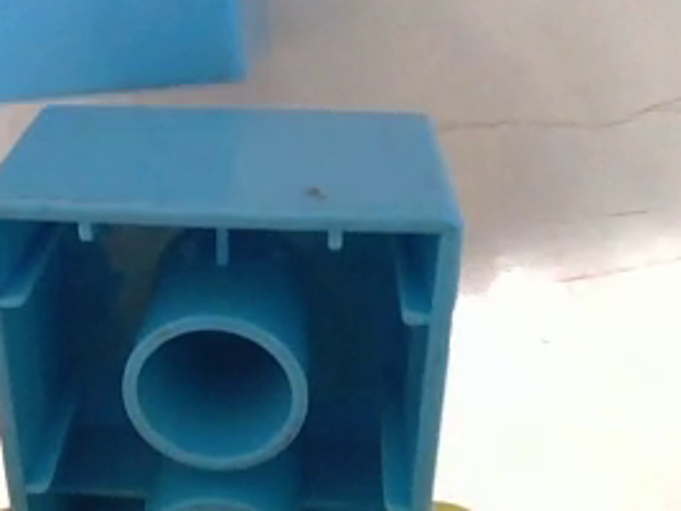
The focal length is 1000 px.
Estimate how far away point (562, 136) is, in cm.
11.9
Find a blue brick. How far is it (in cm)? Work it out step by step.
Location: (219, 288)
Opposite edges: (3, 451), (435, 451)
Size in the image = 435 - 3 = 432 px
Physical size ~ 3.2 cm
Distance from the camera = focal length * physical size / size in the image = 1000 * 3.2 / 432 = 7.4 cm
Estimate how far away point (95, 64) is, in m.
0.09
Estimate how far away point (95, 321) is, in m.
0.09
